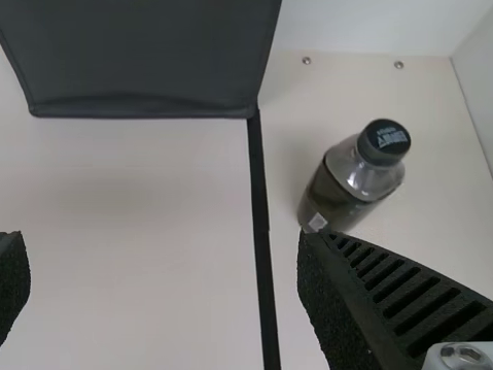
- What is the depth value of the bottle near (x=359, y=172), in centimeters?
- About 35 centimeters.
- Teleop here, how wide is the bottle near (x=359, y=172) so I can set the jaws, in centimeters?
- About 7 centimeters.
